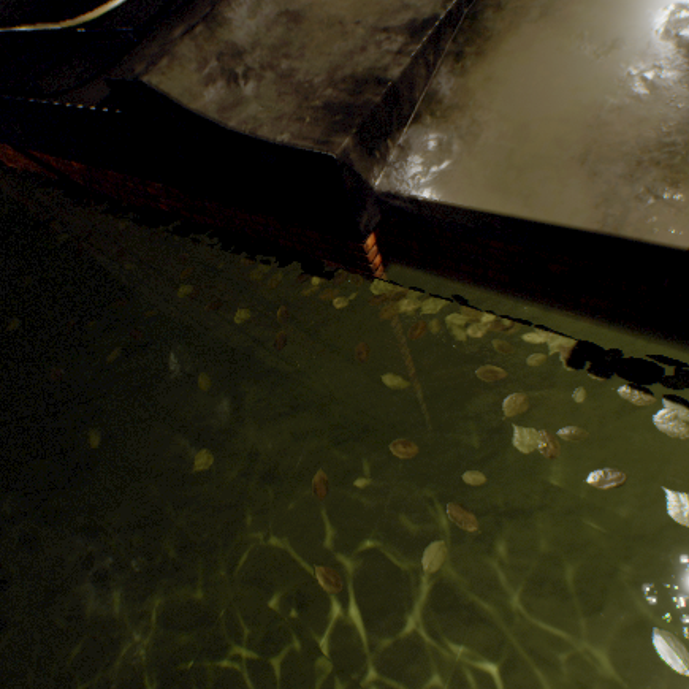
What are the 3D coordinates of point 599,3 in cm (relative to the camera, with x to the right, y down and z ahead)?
(134, -181, 268)

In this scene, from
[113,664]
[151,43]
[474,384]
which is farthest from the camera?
[113,664]

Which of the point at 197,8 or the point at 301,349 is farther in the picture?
the point at 301,349

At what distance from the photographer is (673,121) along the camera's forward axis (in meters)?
2.34

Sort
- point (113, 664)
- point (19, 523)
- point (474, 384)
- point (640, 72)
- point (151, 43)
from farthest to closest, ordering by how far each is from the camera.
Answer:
point (19, 523) → point (113, 664) → point (474, 384) → point (151, 43) → point (640, 72)

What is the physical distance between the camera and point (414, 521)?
19.7 ft

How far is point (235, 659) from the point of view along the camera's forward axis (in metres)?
6.19

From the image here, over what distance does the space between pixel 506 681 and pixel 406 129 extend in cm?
519

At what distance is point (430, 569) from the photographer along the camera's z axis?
2.45 metres

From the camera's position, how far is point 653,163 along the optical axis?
2.31 m

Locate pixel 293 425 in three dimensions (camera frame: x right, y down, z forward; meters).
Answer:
(-0.71, 1.04, 6.87)

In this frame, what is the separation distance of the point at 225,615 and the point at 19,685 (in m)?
3.11

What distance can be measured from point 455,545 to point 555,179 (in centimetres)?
442

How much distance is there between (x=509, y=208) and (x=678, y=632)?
4.39 meters

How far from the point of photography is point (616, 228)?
228cm

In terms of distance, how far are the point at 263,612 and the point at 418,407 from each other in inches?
131

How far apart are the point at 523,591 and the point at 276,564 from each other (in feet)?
9.13

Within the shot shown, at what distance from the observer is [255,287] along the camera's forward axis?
188 inches

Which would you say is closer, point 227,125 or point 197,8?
point 227,125

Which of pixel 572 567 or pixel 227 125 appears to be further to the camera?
pixel 572 567

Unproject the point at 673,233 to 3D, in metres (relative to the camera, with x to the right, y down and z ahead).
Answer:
(1.33, -0.47, 2.20)

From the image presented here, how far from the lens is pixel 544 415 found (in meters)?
4.27

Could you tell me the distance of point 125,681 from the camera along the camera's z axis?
6.39m
